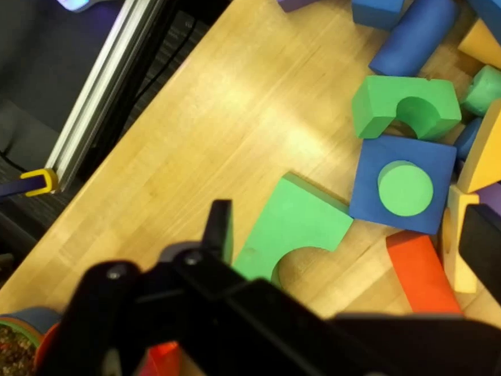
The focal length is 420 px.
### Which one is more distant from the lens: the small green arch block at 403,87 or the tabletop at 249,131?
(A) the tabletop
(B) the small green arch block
A

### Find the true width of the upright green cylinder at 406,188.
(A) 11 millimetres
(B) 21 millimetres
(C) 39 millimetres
C

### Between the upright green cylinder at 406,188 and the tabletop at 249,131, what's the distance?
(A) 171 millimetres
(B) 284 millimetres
A

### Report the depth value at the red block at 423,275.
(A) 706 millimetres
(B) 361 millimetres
B

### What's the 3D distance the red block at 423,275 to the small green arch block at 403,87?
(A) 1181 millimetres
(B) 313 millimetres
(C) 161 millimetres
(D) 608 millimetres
C

